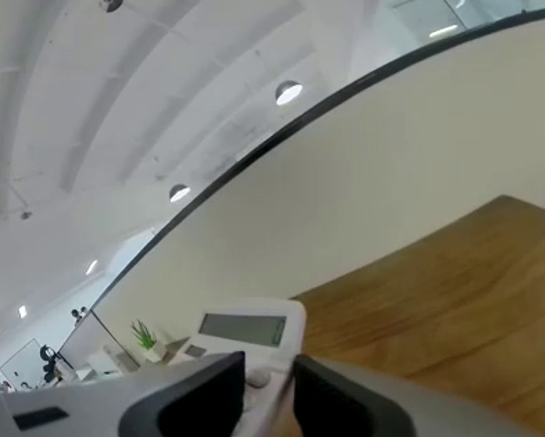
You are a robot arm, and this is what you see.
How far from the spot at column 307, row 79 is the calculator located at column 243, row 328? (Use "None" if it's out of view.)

Estimated: 16.6 feet.

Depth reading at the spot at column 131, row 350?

About 2.1 feet from the camera.

